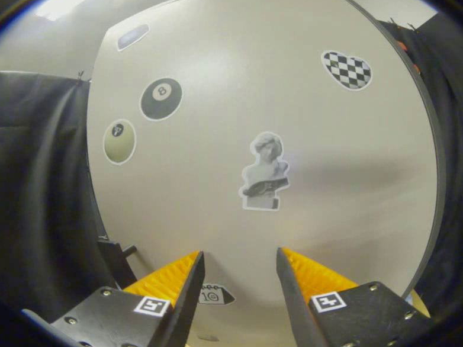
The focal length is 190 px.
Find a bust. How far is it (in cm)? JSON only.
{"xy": [265, 173], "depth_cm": 13.1}
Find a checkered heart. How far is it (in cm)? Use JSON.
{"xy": [347, 70], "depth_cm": 11.8}
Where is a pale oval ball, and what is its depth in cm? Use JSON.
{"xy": [119, 142], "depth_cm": 13.8}
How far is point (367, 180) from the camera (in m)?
0.12
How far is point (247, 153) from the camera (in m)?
0.13
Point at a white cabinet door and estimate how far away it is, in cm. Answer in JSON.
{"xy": [331, 150], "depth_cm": 12.5}
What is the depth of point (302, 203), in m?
0.13
